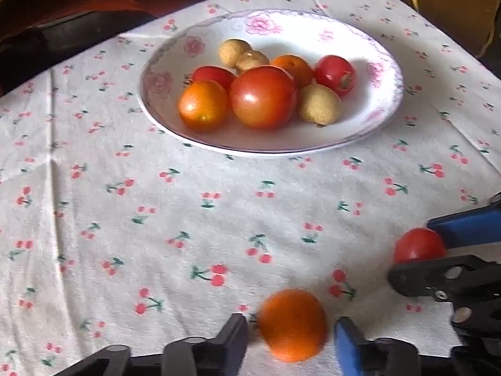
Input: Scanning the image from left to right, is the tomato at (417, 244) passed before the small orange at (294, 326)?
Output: no
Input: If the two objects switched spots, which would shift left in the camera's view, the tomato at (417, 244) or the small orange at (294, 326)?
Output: the tomato
